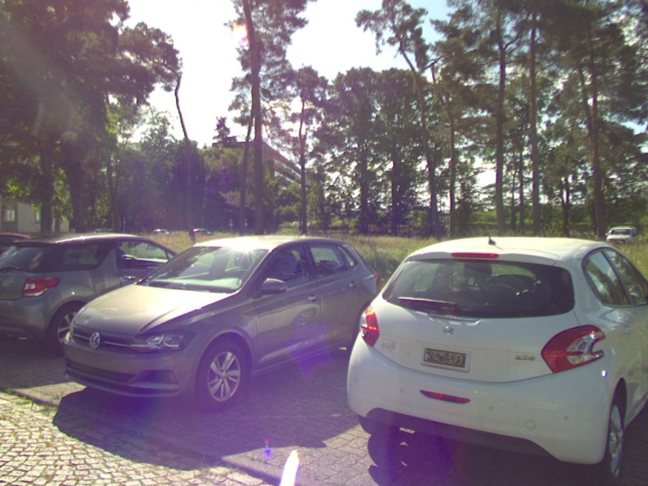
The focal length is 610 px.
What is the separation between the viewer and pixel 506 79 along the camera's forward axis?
43416 mm

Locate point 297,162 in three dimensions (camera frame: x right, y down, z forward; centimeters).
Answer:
(-255, -716, 5682)

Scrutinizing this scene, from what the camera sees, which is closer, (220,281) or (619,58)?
(220,281)

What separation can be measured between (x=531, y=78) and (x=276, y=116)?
32.3m

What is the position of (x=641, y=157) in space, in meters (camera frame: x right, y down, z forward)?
(22.96, -6.24, 49.45)

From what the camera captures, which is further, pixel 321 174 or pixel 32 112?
pixel 321 174

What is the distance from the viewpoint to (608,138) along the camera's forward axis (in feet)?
164

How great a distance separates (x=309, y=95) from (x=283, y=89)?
375 cm

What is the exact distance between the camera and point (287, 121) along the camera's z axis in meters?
63.4

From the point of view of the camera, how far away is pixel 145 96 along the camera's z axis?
20.8 meters

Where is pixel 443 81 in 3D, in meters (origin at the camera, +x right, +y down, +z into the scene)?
(9.43, -12.80, 51.35)

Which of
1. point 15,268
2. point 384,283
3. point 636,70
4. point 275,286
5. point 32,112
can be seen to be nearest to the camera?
point 384,283

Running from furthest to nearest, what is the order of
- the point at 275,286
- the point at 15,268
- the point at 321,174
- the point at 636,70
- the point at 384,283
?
1. the point at 321,174
2. the point at 636,70
3. the point at 15,268
4. the point at 275,286
5. the point at 384,283

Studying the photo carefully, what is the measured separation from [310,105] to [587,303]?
56427mm

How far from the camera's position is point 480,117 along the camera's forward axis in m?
58.5

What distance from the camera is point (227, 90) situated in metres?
63.2

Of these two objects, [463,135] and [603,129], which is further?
[463,135]

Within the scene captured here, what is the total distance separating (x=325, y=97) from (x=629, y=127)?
25.3 m

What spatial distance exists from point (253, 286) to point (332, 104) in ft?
176

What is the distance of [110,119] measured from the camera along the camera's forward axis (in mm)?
32508

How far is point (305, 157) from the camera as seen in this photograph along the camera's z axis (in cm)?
5624

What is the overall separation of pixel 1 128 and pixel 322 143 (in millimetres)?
44565

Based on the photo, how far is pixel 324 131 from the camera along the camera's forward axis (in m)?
57.8
